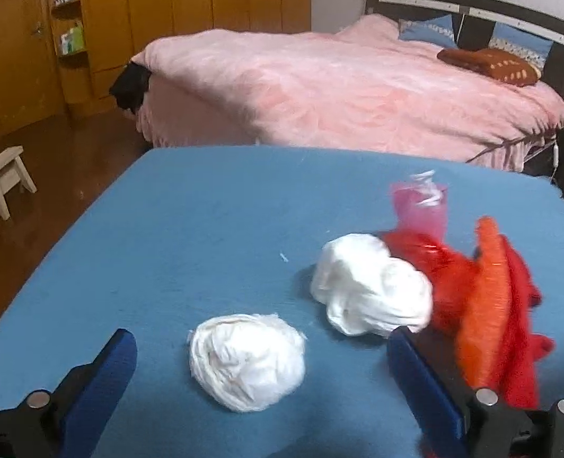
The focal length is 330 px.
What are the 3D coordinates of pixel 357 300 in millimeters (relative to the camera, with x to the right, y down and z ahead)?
(42, 39, 175)

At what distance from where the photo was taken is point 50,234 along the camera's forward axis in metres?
1.085

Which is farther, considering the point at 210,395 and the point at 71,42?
the point at 71,42

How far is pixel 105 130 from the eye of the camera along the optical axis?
2.024 m

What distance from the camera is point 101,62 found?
217.5cm

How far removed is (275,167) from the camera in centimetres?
35.9

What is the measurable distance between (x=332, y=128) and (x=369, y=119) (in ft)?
0.340

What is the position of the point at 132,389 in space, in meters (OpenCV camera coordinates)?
(-0.083, 0.091, 0.153)

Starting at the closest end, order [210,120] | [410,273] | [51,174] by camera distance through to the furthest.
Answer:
[410,273] → [210,120] → [51,174]

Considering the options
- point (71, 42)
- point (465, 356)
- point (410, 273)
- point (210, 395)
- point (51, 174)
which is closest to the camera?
point (465, 356)

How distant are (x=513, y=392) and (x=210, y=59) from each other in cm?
85.4

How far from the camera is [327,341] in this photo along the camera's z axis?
0.611ft

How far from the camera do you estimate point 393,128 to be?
1.818ft

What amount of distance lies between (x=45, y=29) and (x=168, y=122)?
2.450 meters

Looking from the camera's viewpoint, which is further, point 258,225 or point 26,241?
point 26,241

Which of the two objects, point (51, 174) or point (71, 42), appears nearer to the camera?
point (51, 174)

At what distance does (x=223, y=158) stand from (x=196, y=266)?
0.599ft

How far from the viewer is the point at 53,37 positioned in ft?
6.391

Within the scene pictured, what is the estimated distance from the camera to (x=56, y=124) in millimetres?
2306

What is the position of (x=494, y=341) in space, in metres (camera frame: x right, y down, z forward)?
(0.106, 0.054, 0.128)

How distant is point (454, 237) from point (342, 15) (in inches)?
126.59

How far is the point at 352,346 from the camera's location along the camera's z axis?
182 millimetres

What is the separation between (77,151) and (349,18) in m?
2.640
